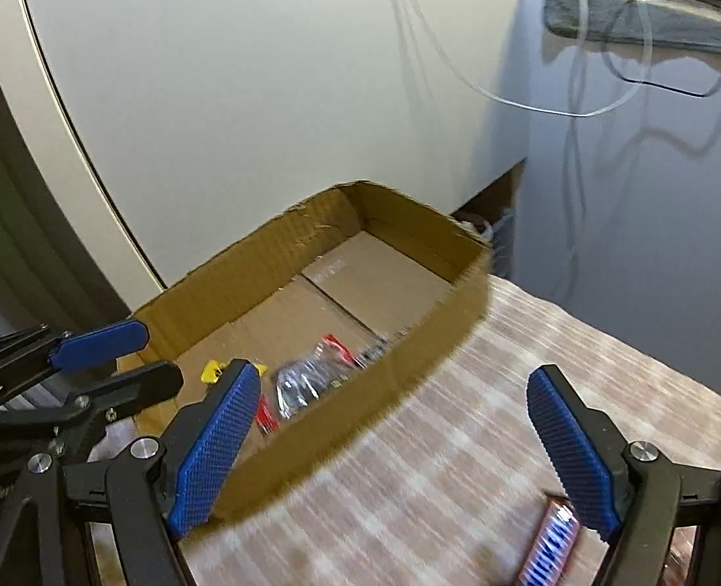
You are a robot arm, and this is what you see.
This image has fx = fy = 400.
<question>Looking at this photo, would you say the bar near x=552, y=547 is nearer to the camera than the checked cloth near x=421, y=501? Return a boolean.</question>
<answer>True</answer>
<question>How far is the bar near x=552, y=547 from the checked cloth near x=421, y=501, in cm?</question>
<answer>I'd say 8.2 centimeters.</answer>
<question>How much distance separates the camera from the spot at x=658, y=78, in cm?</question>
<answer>Roughly 38.0 centimeters.</answer>
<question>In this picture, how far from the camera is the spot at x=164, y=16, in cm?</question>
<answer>Close to 23.5 centimeters.</answer>
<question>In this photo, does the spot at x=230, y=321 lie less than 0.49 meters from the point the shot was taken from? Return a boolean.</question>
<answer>True</answer>
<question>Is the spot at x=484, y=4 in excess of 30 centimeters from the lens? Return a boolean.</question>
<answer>True</answer>
